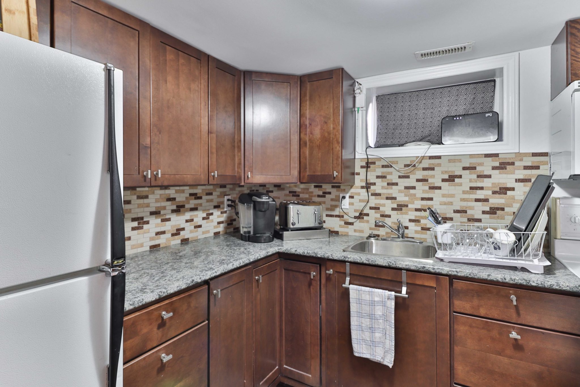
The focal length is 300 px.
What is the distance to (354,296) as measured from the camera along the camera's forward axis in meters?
1.82

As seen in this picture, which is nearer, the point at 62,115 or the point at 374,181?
the point at 62,115

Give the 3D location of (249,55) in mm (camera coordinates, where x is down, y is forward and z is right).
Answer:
(-935, 2045, -271)

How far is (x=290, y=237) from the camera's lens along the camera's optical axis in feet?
7.51

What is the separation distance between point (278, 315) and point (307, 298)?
24 cm

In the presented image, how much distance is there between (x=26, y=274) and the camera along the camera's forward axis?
684 millimetres

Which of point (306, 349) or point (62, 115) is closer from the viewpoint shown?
point (62, 115)

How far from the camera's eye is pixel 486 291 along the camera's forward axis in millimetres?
1542

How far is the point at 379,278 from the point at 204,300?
1.00 meters

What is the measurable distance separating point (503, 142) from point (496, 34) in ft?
2.29

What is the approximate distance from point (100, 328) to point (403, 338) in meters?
1.55

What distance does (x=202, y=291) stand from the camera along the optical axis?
150cm

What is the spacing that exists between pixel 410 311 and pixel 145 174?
1.65 m

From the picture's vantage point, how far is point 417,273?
1694 mm

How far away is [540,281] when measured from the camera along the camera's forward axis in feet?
4.68

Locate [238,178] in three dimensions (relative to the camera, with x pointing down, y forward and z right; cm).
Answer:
(-12, 231, -39)

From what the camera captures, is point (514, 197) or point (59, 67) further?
point (514, 197)

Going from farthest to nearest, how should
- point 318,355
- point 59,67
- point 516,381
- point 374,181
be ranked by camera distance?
point 374,181 > point 318,355 > point 516,381 > point 59,67

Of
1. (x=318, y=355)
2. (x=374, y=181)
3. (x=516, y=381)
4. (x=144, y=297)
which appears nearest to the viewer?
(x=144, y=297)

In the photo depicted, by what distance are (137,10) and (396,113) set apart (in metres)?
1.94

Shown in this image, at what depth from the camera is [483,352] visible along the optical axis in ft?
5.08

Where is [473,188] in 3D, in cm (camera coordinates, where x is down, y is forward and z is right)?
(-4, 214, 130)

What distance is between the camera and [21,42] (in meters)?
0.67
